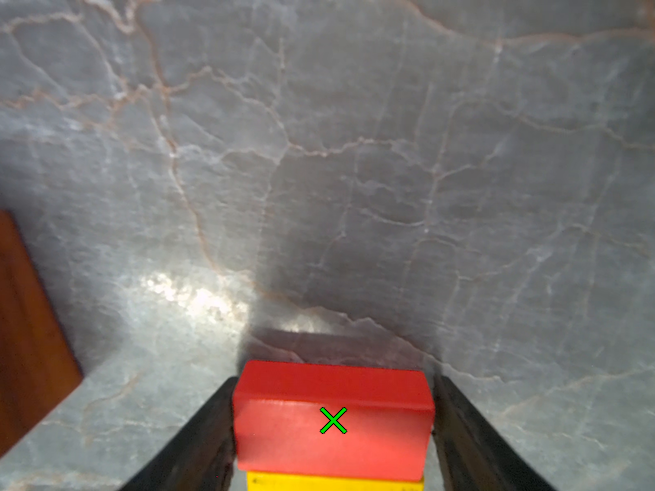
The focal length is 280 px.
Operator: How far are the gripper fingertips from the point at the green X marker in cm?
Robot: 1.6 centimetres
